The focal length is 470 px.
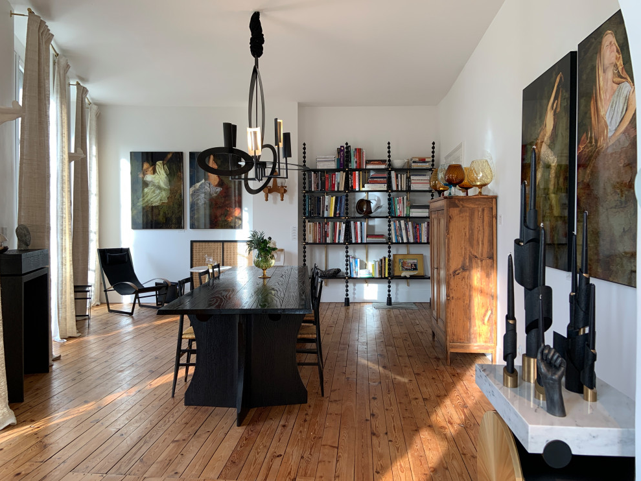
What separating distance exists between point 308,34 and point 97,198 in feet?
14.4

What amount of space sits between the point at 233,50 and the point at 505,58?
270cm

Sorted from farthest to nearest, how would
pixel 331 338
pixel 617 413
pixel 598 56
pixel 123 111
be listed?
pixel 123 111, pixel 331 338, pixel 598 56, pixel 617 413

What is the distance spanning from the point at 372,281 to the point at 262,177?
363 cm

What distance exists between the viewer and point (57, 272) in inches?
198

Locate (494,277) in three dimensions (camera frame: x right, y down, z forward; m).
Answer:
(1.53, 0.33, 4.14)

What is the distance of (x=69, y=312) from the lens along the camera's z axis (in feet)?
16.8

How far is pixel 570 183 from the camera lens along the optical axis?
270cm

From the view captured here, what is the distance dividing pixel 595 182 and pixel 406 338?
312 cm

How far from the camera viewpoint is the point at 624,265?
213 centimetres

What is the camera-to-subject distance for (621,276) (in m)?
2.16

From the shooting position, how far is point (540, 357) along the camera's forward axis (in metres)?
1.52

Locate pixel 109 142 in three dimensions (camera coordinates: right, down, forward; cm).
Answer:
(-326, -152, 727)

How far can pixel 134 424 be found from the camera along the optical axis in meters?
2.91

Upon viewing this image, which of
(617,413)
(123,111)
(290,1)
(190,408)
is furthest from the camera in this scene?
(123,111)

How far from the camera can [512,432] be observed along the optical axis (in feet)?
5.24

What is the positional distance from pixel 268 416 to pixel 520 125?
2824 millimetres

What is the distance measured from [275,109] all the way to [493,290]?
439cm

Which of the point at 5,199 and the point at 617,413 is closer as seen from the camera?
the point at 617,413

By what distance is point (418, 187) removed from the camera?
7189 millimetres

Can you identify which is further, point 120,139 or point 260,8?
point 120,139

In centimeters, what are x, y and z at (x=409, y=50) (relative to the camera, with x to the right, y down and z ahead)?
(93, -200, 495)
